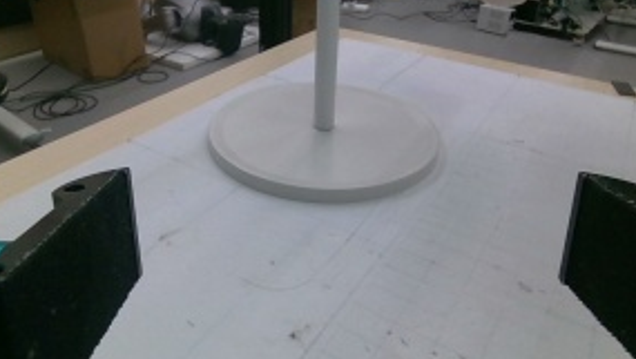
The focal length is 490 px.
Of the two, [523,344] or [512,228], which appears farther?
[512,228]

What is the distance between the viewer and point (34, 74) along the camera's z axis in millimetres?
2209

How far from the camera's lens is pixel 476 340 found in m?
0.269

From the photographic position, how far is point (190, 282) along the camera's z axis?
0.294m

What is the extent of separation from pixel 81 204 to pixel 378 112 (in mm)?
423

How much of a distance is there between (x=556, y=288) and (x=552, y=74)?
43.8 centimetres

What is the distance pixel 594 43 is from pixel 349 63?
3009 mm

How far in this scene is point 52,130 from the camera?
1768 mm

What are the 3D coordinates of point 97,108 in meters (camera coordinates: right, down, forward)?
(-0.911, -0.295, 1.956)

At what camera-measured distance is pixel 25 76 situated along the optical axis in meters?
2.187

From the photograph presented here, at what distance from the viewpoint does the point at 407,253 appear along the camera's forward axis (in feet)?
1.072

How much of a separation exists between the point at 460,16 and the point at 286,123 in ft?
11.270

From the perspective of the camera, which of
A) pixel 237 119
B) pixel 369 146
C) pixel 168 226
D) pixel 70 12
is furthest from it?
pixel 70 12

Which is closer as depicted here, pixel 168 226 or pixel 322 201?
pixel 168 226

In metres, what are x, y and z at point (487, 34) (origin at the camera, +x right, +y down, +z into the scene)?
(1.096, -0.940, 3.144)

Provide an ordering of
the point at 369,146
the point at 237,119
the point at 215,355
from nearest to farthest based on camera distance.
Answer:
the point at 215,355 < the point at 369,146 < the point at 237,119

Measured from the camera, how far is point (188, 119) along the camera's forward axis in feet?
1.573

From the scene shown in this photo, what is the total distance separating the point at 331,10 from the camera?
389 mm

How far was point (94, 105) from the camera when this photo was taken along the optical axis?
196.8 cm

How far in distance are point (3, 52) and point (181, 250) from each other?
2.556 metres

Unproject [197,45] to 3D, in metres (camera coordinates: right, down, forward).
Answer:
(-0.658, -0.730, 2.602)

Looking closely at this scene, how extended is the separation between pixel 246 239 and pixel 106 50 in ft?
6.993

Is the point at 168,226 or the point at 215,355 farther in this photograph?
the point at 168,226
